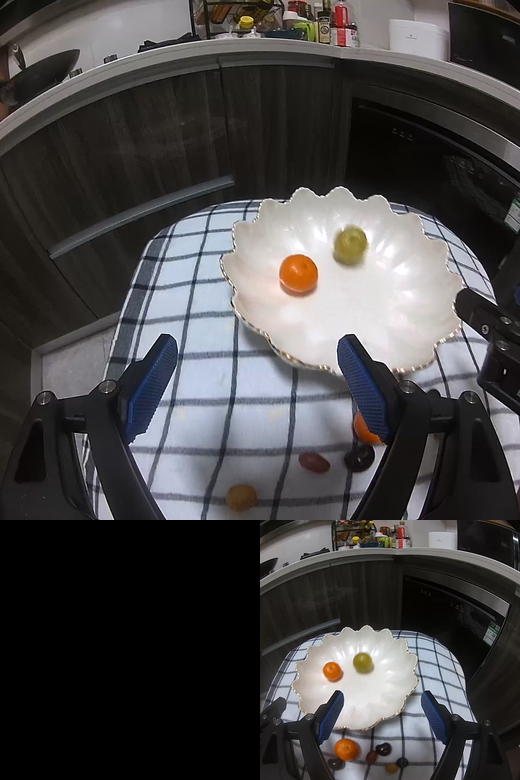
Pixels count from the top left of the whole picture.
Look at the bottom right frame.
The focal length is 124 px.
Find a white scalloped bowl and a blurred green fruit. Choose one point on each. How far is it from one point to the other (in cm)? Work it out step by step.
White scalloped bowl: at (380, 696), depth ≈ 26.1 cm
Blurred green fruit: at (362, 663), depth ≈ 28.5 cm
Difference across the image ≈ 8.3 cm
Depth difference = 28.5 − 26.1 = 2.4 cm
Distance = √(difference across the image² + depth difference²) = √(8.3² + 2.4²) = 8.6 cm
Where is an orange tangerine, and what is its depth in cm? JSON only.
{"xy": [332, 671], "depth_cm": 27.3}
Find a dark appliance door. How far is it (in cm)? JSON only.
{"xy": [450, 614], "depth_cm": 44.2}
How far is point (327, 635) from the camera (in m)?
0.33
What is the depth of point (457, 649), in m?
0.48
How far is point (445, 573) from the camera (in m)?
0.36
